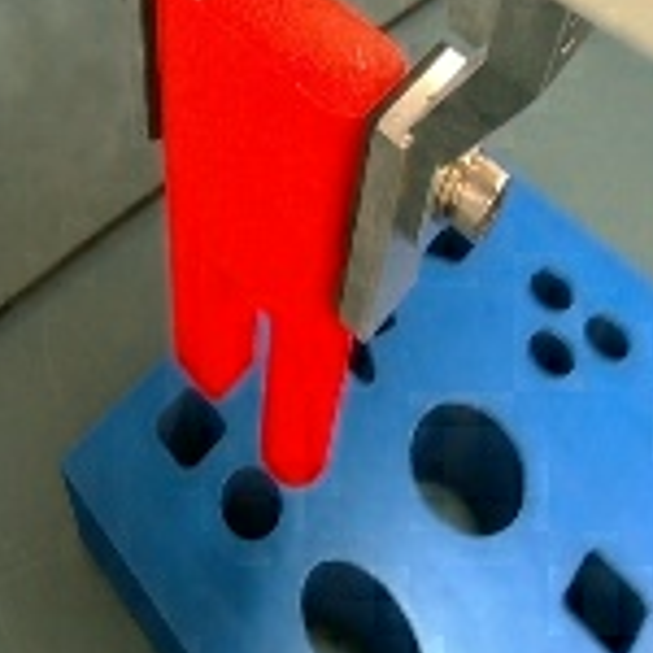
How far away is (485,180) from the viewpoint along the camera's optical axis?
0.117 meters

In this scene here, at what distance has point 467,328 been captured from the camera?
0.972ft

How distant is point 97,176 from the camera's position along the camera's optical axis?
349 mm

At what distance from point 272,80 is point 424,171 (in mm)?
29

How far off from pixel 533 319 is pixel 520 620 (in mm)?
101

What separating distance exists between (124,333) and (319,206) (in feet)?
0.752

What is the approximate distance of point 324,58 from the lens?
4.68 inches

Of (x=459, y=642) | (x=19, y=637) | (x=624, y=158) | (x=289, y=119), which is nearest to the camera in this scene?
(x=289, y=119)

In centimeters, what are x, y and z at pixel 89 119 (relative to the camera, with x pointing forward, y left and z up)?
(34.3, 12.4, 8.2)

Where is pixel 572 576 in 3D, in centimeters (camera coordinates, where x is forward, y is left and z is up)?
(25.3, -8.5, -6.6)

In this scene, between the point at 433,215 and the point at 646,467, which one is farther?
the point at 646,467

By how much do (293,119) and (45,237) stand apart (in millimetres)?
255

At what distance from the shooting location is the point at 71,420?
0.997 ft

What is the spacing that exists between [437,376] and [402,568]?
0.065 meters

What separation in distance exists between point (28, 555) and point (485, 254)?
222 mm

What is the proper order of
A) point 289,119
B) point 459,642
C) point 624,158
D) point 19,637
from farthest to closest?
point 624,158 > point 19,637 > point 459,642 > point 289,119

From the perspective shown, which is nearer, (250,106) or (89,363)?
(250,106)

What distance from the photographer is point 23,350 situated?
318 millimetres

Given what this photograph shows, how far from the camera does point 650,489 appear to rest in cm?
27.1

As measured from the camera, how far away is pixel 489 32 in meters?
0.102

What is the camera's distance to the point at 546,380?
0.289 metres

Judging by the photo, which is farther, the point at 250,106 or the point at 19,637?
the point at 19,637

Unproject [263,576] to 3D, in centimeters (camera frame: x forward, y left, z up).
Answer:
(23.3, 2.2, -6.4)
